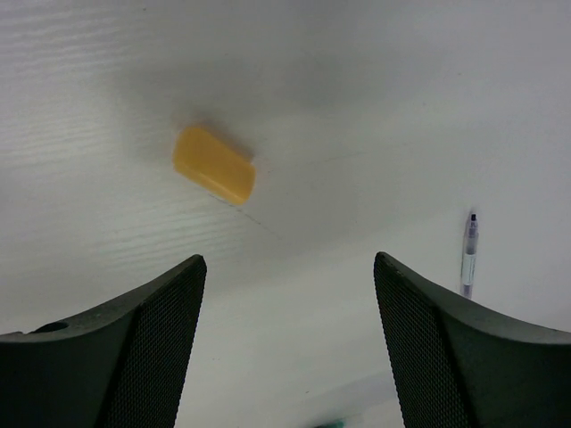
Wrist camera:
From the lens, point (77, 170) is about 159 millimetres away.
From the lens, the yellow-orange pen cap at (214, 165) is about 157 millimetres away.
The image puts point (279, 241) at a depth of 228 millimetres.
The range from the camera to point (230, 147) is 176 millimetres.
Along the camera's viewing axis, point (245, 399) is 359 millimetres out.
